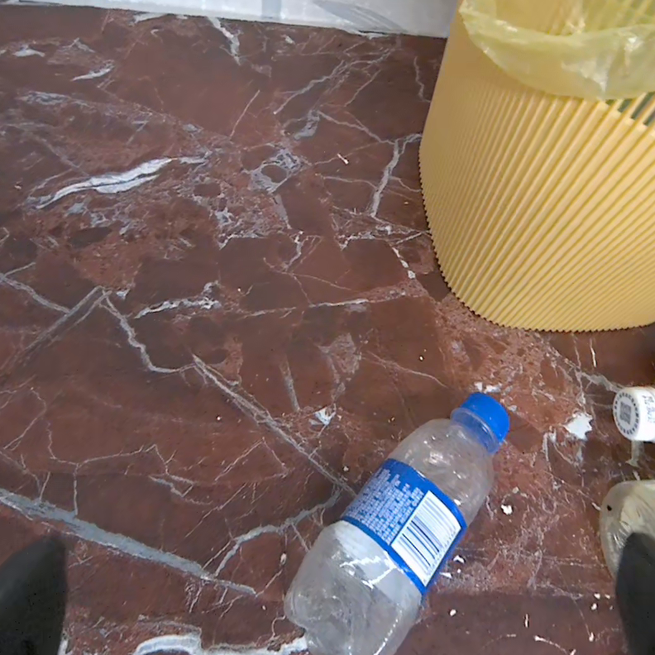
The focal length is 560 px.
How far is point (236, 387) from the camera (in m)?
0.35
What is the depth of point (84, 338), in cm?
35.7
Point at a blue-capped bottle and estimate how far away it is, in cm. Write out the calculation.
Position in the image: (395, 523)
Edge pixels: (353, 502), (448, 558)
Size in the image = sqrt((448 - 353)^2 + (558 - 502)^2) = 110 px
Actual size: about 5.2 cm
Distance = focal length * actual size / size in the image = 560 * 5.2 / 110 = 26.5 cm
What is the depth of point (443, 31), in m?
0.59
